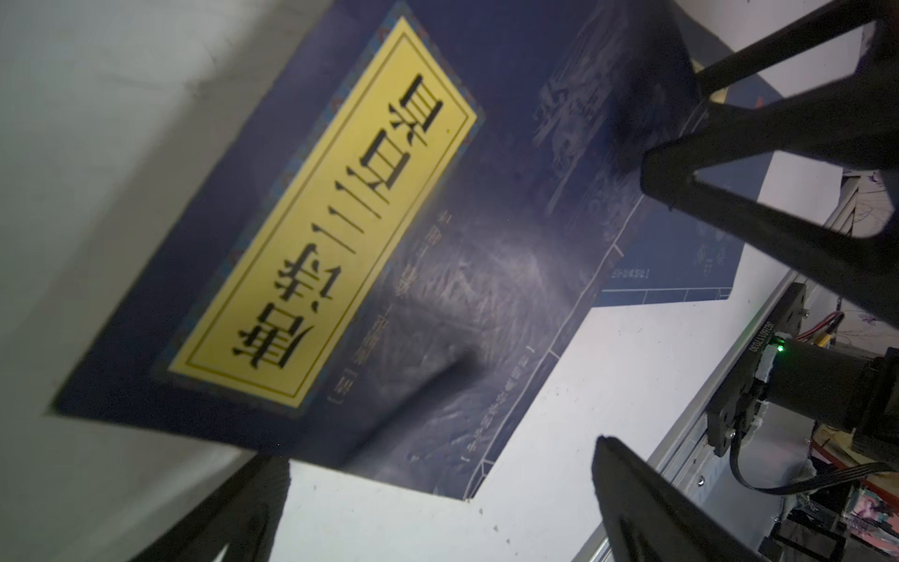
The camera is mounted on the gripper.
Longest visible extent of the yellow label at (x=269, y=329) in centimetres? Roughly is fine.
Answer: I'd put the yellow label at (x=269, y=329) at 9 centimeters.
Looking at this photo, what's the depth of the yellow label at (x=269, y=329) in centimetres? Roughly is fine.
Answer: Around 8 centimeters.
